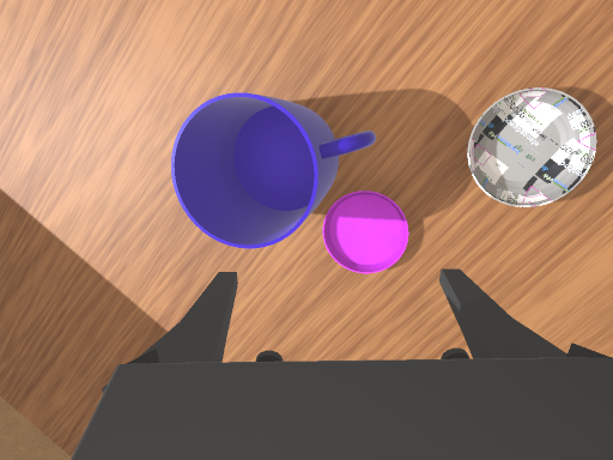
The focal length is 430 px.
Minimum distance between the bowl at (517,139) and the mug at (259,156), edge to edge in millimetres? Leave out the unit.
68
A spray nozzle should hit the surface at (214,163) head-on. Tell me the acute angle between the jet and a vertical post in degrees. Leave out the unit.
88
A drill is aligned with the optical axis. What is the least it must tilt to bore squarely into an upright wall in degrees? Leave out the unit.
71
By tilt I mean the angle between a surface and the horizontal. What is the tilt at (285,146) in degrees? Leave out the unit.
0
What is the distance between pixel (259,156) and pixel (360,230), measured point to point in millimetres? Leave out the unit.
106
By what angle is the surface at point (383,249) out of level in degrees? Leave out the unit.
0
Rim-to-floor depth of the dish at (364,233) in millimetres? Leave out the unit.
10
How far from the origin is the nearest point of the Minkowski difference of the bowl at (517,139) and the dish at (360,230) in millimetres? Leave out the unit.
58
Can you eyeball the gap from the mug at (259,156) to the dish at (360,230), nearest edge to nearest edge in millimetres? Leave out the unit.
10
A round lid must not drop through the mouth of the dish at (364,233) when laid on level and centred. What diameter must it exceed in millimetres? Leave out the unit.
68
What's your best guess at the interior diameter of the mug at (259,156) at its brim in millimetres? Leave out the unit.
92
